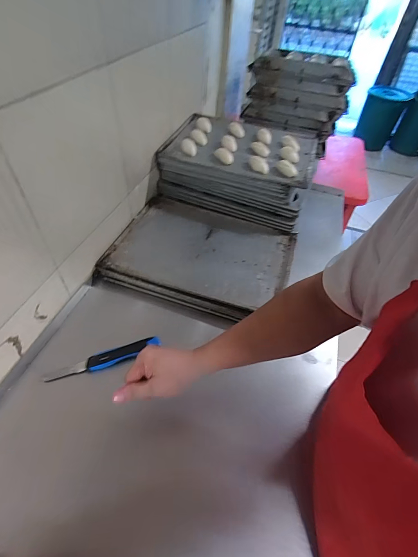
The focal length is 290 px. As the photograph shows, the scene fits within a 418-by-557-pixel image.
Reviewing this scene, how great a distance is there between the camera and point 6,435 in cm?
51.3

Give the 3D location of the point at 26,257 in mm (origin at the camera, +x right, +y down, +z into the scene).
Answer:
(-334, -38, 530)

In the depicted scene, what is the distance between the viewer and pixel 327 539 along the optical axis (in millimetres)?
408

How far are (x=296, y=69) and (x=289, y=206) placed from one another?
768 mm

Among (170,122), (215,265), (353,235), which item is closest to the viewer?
(215,265)

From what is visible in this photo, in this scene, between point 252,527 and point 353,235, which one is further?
point 353,235

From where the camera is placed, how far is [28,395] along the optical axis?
559mm

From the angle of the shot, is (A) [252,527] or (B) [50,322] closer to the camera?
(A) [252,527]

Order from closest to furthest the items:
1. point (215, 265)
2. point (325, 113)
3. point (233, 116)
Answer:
point (215, 265), point (325, 113), point (233, 116)

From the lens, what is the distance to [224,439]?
0.552 meters

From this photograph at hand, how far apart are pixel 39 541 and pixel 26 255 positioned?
44.7cm

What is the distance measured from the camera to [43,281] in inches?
23.16

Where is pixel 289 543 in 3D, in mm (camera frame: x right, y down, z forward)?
(125, 409, 448)

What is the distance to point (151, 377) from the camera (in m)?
0.432

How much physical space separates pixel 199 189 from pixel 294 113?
73.1 centimetres

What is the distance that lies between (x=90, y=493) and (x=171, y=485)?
0.434ft

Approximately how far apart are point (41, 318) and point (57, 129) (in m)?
0.420

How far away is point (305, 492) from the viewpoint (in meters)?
0.492

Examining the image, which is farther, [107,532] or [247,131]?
[247,131]

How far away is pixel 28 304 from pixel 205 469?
1.502 ft

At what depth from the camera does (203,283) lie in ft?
2.348

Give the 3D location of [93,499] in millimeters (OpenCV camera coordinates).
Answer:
(-187, 358, 470)

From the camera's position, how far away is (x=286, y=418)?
0.565 metres
